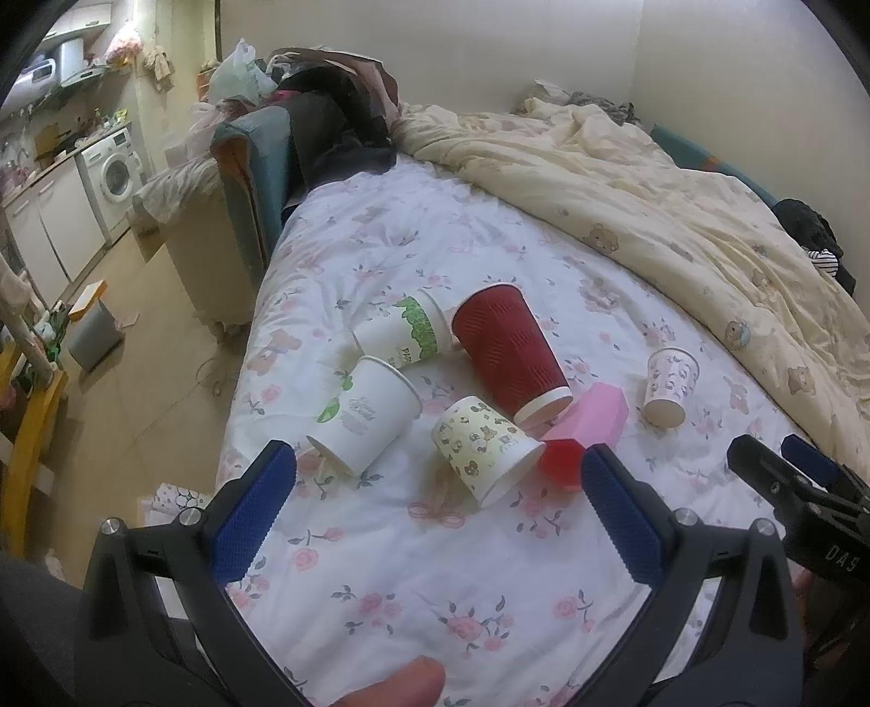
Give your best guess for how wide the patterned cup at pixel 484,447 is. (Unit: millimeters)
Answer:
57 mm
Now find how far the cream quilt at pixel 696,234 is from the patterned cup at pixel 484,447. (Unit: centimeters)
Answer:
67.4 cm
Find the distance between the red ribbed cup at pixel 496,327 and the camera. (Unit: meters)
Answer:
0.305 m
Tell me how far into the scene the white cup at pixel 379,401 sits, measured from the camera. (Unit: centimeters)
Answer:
24.8 cm
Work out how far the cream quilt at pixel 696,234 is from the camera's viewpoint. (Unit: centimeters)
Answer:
52.4 cm
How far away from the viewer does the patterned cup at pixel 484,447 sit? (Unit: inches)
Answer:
9.0 in
